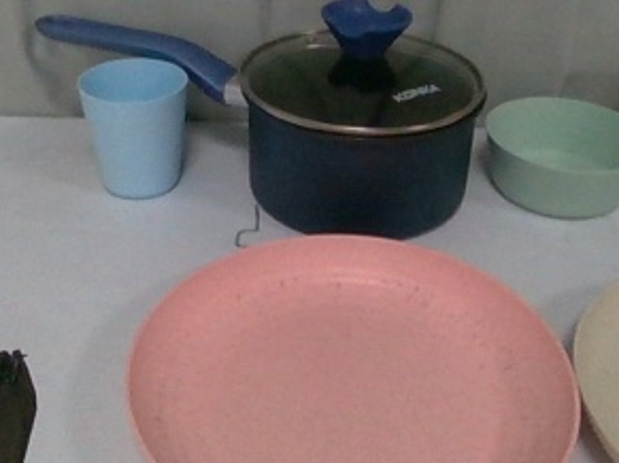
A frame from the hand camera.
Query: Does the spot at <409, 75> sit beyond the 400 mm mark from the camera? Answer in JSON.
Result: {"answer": true}
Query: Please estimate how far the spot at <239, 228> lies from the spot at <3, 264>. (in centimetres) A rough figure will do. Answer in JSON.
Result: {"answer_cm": 16}
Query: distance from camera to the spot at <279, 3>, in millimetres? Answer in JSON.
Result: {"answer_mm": 633}
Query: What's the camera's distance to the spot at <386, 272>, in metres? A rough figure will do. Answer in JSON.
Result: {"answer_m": 0.53}
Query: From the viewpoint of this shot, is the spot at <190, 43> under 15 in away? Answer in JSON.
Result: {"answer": false}
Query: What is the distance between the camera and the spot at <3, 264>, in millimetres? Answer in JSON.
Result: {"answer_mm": 549}
